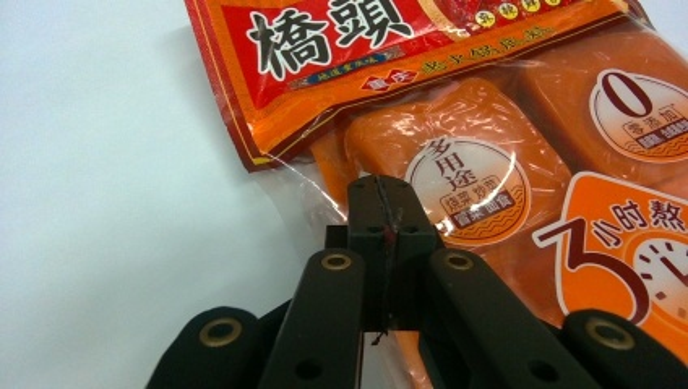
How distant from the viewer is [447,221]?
96mm

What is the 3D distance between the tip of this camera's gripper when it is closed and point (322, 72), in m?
0.05

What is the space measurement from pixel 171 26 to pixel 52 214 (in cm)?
9.9

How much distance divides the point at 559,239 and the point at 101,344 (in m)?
0.13

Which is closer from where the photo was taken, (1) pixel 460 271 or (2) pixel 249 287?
(1) pixel 460 271

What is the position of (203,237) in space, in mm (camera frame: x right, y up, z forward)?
(-48, -14, 120)

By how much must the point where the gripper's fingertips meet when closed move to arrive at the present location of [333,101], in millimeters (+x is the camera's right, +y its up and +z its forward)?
(-13, 38, 1)

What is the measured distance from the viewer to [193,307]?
0.361ft

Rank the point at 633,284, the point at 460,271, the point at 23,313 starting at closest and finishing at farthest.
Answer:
the point at 460,271 < the point at 633,284 < the point at 23,313

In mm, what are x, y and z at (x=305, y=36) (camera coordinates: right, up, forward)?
(-14, 58, 128)

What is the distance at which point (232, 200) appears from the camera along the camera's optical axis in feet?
0.41

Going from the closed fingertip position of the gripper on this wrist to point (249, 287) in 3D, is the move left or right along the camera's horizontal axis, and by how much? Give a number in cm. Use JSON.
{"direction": "left", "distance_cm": 4.0}

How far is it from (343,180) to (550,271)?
6.0 centimetres

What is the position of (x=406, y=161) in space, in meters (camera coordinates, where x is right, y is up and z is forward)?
(0.018, 0.010, 0.103)

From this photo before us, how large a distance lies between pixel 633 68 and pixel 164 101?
177 millimetres

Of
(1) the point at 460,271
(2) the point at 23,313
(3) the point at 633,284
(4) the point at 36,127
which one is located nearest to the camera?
(1) the point at 460,271

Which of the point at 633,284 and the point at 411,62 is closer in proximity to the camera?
the point at 633,284

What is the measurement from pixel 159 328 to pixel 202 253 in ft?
0.08

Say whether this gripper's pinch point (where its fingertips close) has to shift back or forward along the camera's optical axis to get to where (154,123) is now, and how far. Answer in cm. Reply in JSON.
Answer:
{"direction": "forward", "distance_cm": 2.8}

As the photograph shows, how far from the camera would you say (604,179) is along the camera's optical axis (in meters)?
0.10

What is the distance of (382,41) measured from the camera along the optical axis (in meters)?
0.13

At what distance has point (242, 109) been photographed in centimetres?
11.4

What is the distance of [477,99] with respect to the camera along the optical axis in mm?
117

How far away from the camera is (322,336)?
0.05 metres

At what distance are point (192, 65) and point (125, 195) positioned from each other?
65 mm

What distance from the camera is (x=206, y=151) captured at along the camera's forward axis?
0.444 feet

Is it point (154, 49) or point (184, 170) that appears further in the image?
point (154, 49)
